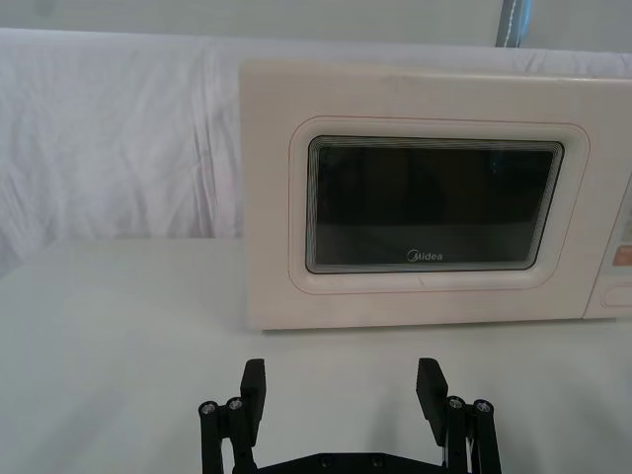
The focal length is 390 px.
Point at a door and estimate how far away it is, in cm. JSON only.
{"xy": [434, 212], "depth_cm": 35.7}
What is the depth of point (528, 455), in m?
0.278
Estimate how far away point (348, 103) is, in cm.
30.2
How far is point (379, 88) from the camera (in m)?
0.301
